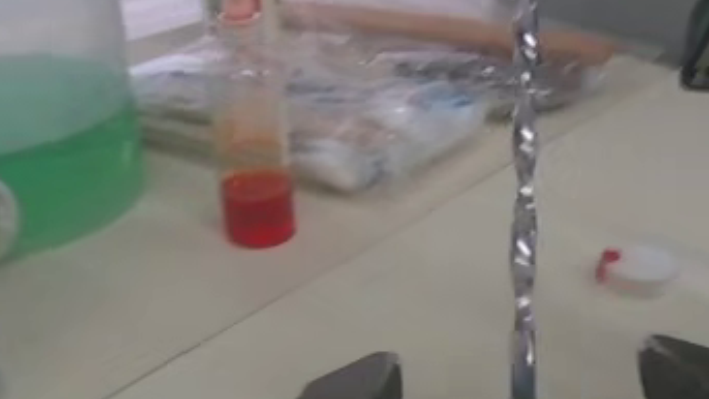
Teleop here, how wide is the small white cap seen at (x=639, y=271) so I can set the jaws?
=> roughly 3.6 centimetres
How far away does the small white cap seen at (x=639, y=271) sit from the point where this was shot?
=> roughly 39.1 centimetres
